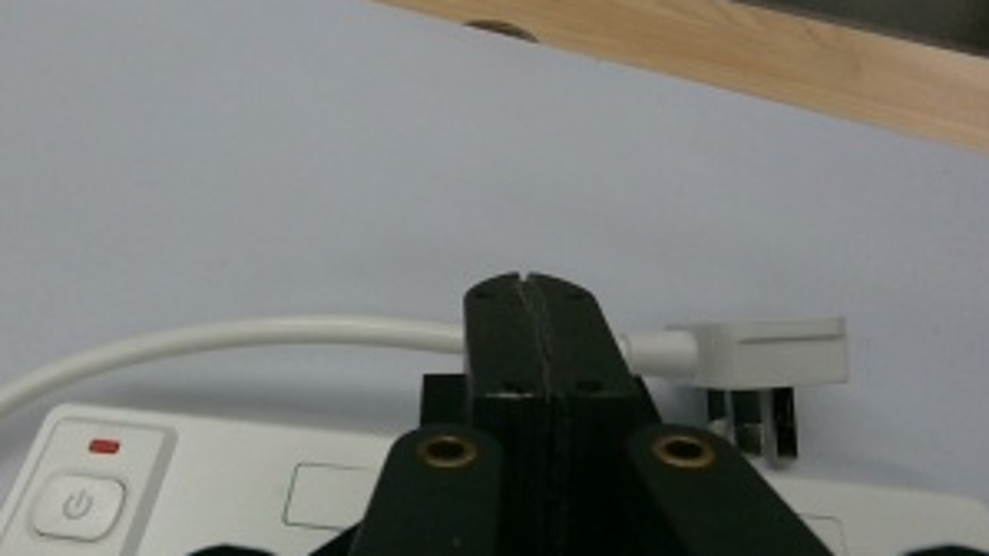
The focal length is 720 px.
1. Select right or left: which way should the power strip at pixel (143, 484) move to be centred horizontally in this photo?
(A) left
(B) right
B
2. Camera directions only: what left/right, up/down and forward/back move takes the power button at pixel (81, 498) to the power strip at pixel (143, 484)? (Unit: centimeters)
1.3 centimeters to the right, 0.2 centimeters up and 0.2 centimeters forward.
